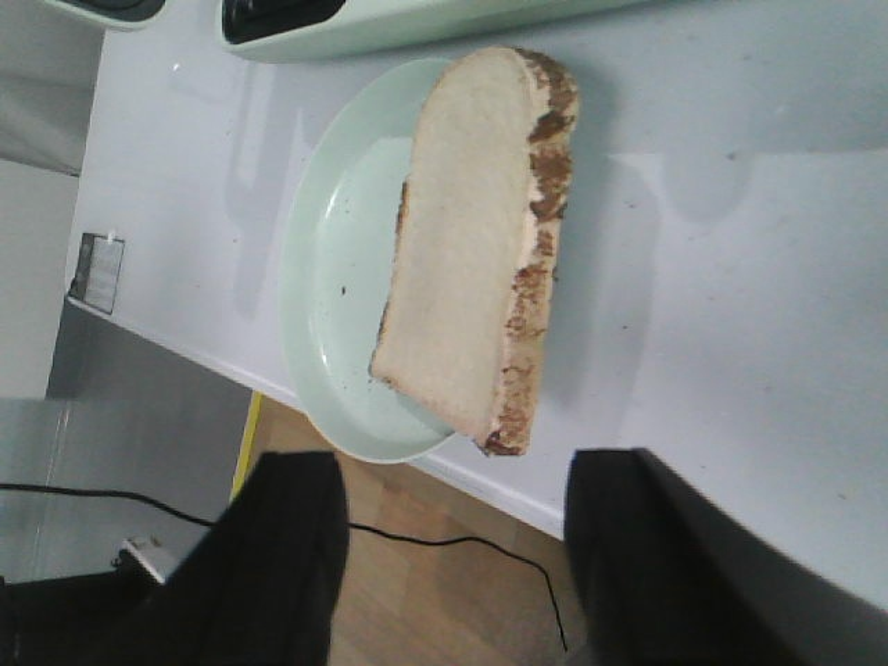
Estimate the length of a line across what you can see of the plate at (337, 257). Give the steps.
Physical size: about 17.6 cm
Edges: (363, 90), (367, 459)
Size in the image = sqrt((367 - 363)^2 + (459 - 90)^2) = 369 px
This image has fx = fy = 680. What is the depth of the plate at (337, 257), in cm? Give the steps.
Distance from the camera = focal length * physical size / size in the image = 680 * 17.6 / 369 = 32.4 cm
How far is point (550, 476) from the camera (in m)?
0.239
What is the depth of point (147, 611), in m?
0.075
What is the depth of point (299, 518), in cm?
9.2
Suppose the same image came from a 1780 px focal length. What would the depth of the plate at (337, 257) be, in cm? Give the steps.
Distance from the camera = focal length * physical size / size in the image = 1780 * 17.6 / 369 = 84.9 cm
